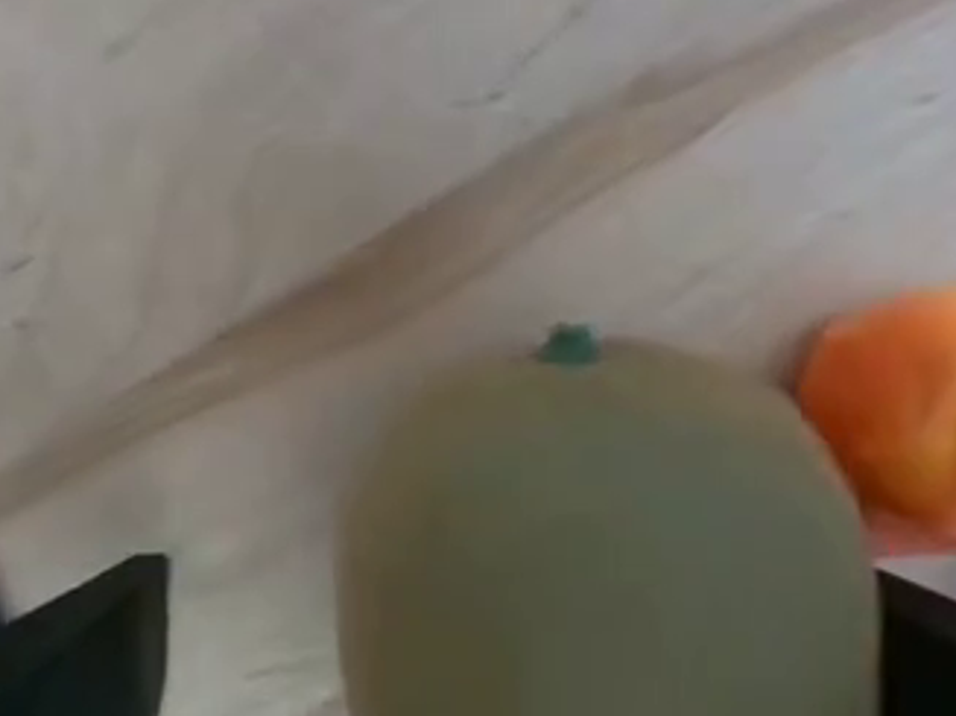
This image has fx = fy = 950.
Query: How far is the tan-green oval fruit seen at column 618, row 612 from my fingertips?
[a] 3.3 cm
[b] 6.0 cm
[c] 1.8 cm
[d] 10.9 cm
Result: a
